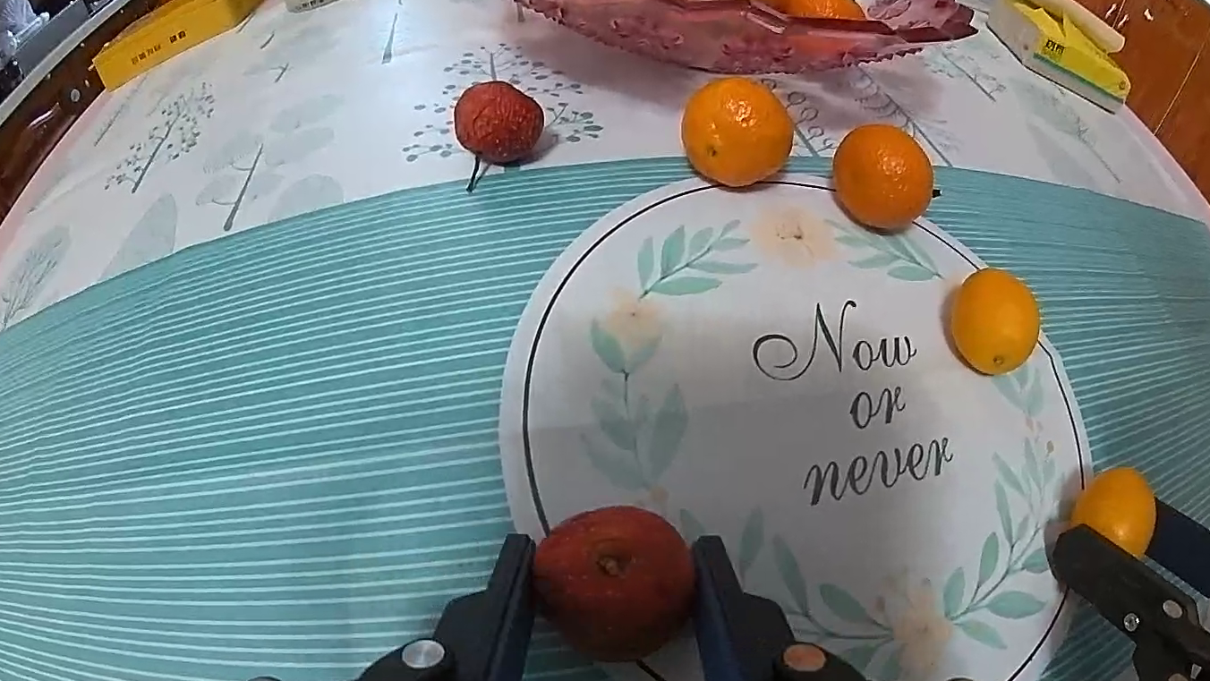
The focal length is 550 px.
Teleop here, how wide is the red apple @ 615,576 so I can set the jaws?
My estimate is 1.2 inches.
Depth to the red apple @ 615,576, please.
Close to 4.0 inches.
